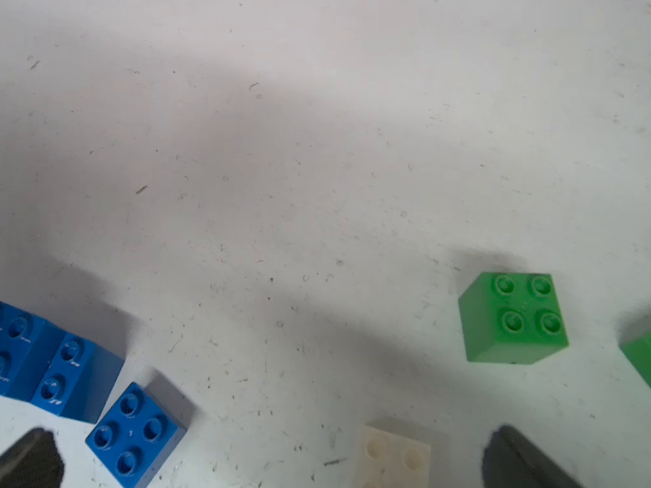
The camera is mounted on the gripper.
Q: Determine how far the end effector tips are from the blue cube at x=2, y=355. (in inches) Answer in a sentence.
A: The straight-line distance between the gripper tips and the blue cube at x=2, y=355 is 5.8 in.
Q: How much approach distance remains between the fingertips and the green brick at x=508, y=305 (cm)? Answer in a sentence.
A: The gripper's remaining advance to be level with the green brick at x=508, y=305 is 9.7 cm.
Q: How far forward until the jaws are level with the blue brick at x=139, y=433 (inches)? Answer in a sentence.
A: Along where the gripper points, the separation between its tips and the blue brick at x=139, y=433 is 2.8 in.
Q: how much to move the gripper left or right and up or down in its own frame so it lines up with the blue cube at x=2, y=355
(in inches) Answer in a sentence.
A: Aligning the claw with the blue cube at x=2, y=355 in the gripper frame takes 4.6 in to the left and 2.0 in down.
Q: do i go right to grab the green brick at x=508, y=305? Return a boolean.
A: True
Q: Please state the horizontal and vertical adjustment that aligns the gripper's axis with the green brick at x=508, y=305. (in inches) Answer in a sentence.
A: To line the gripper up with the green brick at x=508, y=305 in its own frame, it should move 4.2 in to the right and 1.6 in down.
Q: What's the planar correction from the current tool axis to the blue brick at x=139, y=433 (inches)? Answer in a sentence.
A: To center the blue brick at x=139, y=433 on the tool axis, the gripper moves 2.4 in to the left and 3.6 in down.
